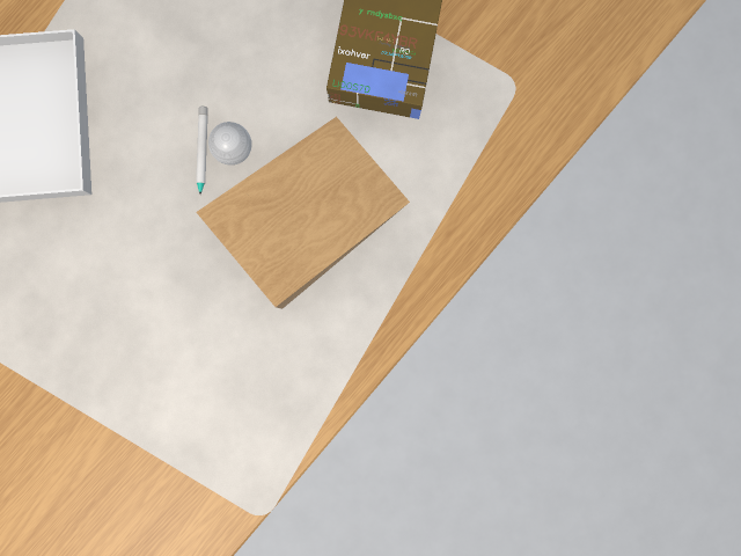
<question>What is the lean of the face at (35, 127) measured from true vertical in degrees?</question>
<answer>90</answer>
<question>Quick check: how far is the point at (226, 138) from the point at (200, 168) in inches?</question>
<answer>1.9</answer>
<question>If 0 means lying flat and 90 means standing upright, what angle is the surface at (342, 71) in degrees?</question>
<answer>0</answer>
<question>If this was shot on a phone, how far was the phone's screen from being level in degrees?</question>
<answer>5</answer>
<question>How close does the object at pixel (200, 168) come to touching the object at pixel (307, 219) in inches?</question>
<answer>0.9</answer>
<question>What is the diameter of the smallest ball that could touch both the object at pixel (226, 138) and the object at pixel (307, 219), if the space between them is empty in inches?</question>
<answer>0.7</answer>
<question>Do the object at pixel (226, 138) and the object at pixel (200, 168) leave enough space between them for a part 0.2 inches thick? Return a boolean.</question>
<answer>True</answer>
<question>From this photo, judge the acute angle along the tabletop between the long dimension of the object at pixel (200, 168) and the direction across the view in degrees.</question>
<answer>89</answer>
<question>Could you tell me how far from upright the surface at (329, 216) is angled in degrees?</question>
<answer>73</answer>
